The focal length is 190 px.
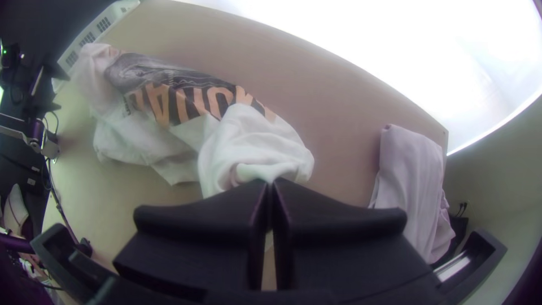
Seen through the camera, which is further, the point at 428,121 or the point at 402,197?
the point at 428,121

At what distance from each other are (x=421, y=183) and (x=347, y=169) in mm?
143

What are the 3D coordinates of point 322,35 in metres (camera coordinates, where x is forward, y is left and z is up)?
(0.585, -0.170, 0.316)

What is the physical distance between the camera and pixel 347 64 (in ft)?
1.370

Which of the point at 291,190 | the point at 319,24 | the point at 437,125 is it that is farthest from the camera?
the point at 319,24

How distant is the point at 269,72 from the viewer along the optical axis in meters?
0.398

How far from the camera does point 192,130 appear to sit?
25.4cm

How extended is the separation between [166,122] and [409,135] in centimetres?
41.8

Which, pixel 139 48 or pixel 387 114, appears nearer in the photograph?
pixel 387 114

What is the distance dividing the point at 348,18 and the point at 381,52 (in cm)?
15.3

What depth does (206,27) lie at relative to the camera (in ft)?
1.525

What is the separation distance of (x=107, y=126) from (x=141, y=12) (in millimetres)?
569

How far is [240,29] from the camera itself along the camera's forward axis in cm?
45.8

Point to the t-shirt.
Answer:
(249, 142)

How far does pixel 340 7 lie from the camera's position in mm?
480

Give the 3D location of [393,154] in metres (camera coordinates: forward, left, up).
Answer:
(0.287, -0.211, -0.043)

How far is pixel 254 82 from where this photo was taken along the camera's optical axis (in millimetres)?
387

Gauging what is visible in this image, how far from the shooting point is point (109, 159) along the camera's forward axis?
31.0 cm
